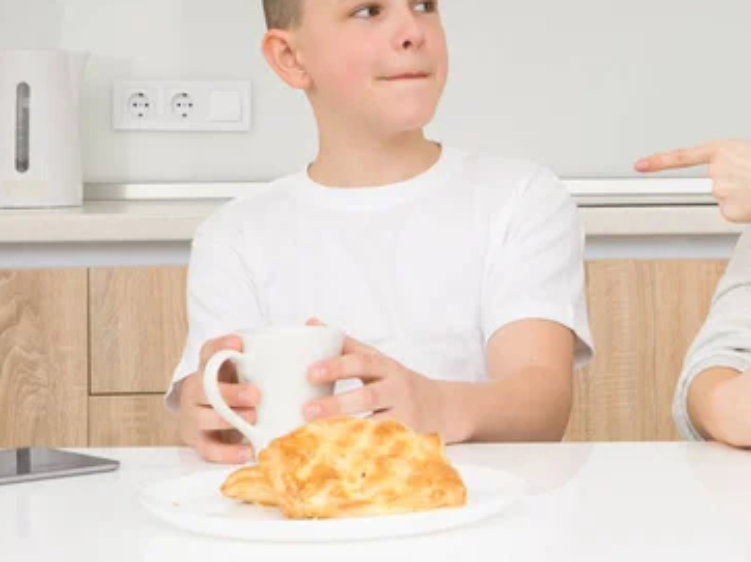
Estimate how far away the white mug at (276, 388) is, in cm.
103.8
